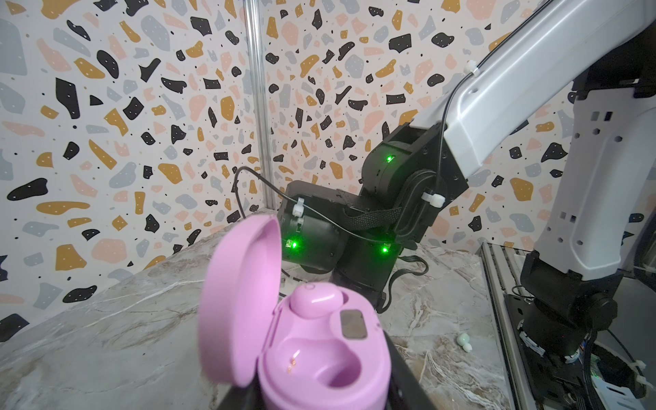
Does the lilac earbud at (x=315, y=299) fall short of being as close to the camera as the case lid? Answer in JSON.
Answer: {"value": "yes"}
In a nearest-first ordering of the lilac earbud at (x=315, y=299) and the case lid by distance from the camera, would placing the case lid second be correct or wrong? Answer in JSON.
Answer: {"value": "wrong"}
